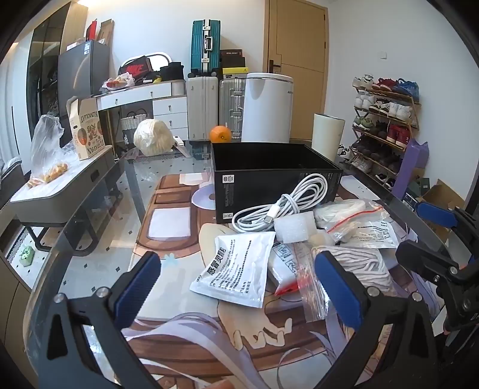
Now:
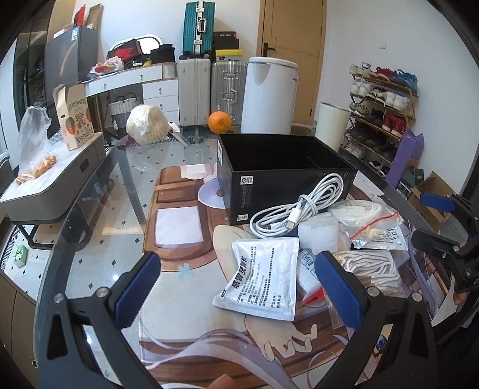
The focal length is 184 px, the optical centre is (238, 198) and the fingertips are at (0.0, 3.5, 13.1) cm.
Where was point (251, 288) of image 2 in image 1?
[225, 275]
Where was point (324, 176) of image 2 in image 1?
[306, 176]
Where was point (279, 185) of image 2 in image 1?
[262, 185]
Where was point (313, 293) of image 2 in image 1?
[287, 284]
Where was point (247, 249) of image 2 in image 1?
[227, 242]
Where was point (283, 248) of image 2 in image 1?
[259, 240]
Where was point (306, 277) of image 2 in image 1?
[280, 268]
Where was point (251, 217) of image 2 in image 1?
[234, 214]
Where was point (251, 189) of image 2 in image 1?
[233, 188]
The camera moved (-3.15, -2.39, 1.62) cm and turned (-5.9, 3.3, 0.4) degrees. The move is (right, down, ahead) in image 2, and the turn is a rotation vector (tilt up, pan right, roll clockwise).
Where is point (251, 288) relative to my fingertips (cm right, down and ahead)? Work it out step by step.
Same point in image 1: (225, 275)
Lens distortion: small
Corrected for the turn = (225, 275) rotated by (5.9, -3.3, -0.4) degrees = (215, 254)
Shift in x = 215 - 251 = -36 px
Pixels from centre = 215 - 238 = -23 px
Depth = (focal length × move right - pixels from centre × move ahead) / shift = (184 × (-3.15) - (-23) × 1.62) / (-36) = (-579.6 - (-37.26)) / (-36) = -542.34 / (-36) = 15.1 cm
Right of the camera ≈ 1.2 cm
Down from the camera ≈ 8.0 cm
Offset = (right, down, depth) - fingertips = (1.2, 8.0, 15.1) - (0.0, 3.5, 13.1) = (1.2, 4.5, 2.0) cm
Would closing now pinch that exact spot? no
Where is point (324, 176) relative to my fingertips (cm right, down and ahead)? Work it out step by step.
Same point in image 1: (306, 176)
Lens distortion: too large to triangulate
Estimated depth ≈ 21.1 cm
Right of the camera ≈ 10.8 cm
Down from the camera ≈ -2.8 cm
Offset = (right, down, depth) - fingertips = (10.8, -2.8, 21.1) - (0.0, 3.5, 13.1) = (10.8, -6.3, 8.0) cm
Would closing now pinch that exact spot? no
